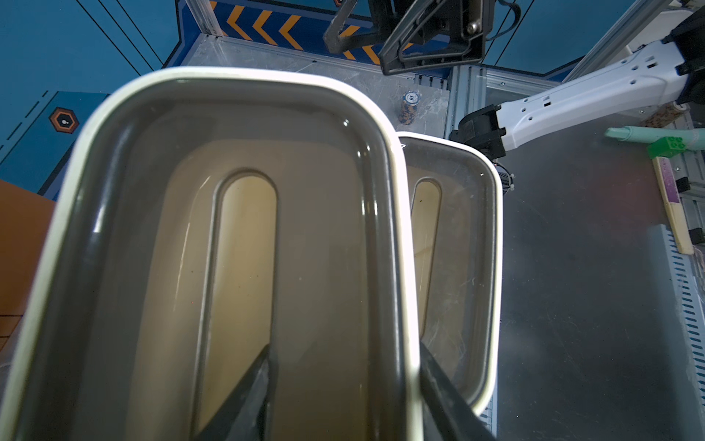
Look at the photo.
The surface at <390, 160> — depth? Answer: Maybe 8.5 cm.
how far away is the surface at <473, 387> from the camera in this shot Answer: 17.3 cm.
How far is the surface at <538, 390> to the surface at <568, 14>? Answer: Close to 70.4 cm.
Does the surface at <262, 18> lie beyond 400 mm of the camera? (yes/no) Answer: Yes
